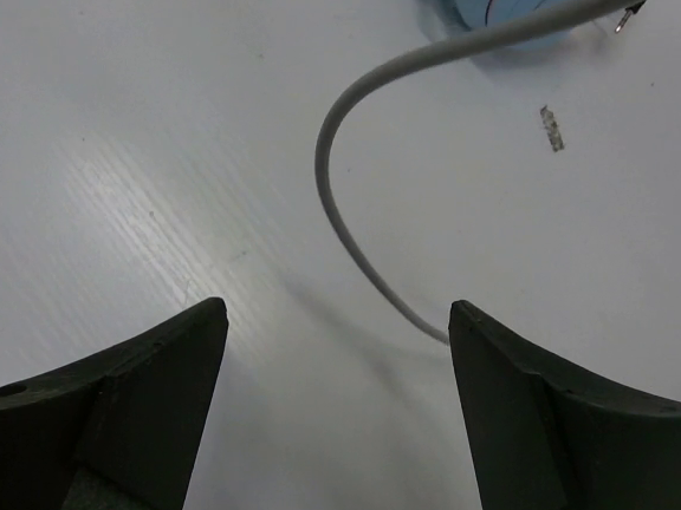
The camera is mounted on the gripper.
**The surface at (568, 416) or the surface at (133, 97): which one is nearer the camera? Return JSON.**
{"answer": "surface at (568, 416)"}

**I need to know which is nearer the camera, the surface at (480, 324) or the surface at (614, 307). Return JSON.**
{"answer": "surface at (480, 324)"}

**Is the surface at (300, 170) less than 16 cm out from the lens? Return JSON.**
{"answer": false}

**What's the range from the camera to the surface at (468, 123)? Answer in cm. Return JSON.**
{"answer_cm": 27}

**Judge whether the surface at (409, 188) lies more than 20 cm away from the camera. Return JSON.**
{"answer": true}

**Estimate the real-world distance between the surface at (568, 416) and the surface at (133, 97). Answer in cm. Return JSON.**
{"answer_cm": 23}

